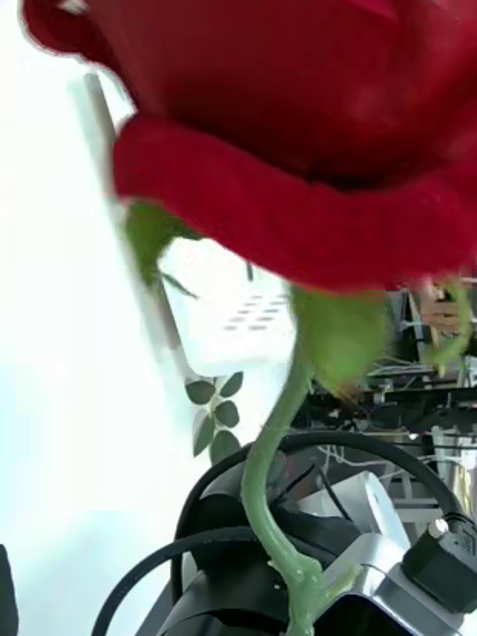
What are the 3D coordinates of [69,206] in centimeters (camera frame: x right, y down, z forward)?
(-15.0, -10.1, 54.2)

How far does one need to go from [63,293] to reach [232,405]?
0.316 m

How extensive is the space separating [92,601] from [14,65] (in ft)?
1.481

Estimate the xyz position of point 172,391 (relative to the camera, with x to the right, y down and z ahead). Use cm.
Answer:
(-7.0, 7.8, 66.7)

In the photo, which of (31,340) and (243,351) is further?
(243,351)

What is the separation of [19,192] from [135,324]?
0.181 metres

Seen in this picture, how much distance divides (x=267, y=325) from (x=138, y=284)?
179 mm

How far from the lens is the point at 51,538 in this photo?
494mm

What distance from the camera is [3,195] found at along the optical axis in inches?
18.67

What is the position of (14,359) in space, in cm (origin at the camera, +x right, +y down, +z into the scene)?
(-16.9, 3.0, 47.3)

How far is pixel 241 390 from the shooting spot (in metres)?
0.815

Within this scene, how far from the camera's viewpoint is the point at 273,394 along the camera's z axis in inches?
35.93

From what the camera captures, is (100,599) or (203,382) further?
(203,382)

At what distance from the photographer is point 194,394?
2.307 ft

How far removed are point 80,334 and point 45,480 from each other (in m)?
0.123

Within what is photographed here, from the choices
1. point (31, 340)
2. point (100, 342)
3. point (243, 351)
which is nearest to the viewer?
point (31, 340)

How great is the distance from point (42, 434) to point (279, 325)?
1.046ft

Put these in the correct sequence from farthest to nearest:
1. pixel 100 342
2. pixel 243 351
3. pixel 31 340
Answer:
pixel 243 351, pixel 100 342, pixel 31 340

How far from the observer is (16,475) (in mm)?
467

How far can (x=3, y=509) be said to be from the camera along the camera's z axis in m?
0.456

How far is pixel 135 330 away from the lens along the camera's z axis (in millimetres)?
615

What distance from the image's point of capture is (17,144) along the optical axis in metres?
0.491
